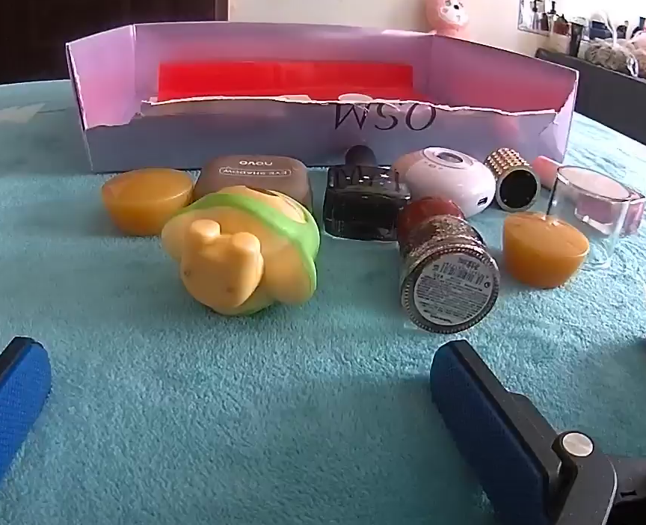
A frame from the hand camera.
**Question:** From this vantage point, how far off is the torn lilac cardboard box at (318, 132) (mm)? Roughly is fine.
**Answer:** 225

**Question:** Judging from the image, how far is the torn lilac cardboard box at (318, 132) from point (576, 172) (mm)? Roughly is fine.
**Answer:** 128

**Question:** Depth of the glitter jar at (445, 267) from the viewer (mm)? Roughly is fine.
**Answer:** 127

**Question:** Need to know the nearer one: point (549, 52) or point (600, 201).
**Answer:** point (600, 201)

